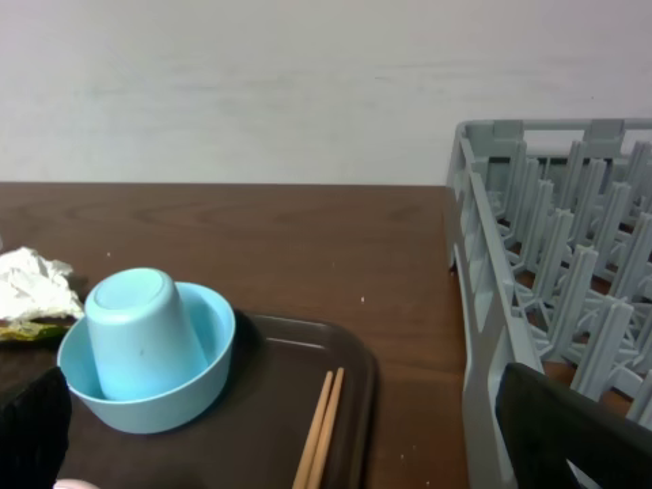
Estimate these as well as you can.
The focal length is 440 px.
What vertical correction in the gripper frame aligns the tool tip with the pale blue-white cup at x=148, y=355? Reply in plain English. The up/down offset of the pale blue-white cup at x=148, y=355 from the tool axis, in the gripper's own frame, is 10.1 cm down.
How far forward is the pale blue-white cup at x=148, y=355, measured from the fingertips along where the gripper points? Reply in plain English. The approach depth from the fingertips to the pale blue-white cup at x=148, y=355 is about 14.1 cm.
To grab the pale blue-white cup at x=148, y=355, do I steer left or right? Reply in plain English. Horizontally, the pale blue-white cup at x=148, y=355 is offset from the gripper to the left.
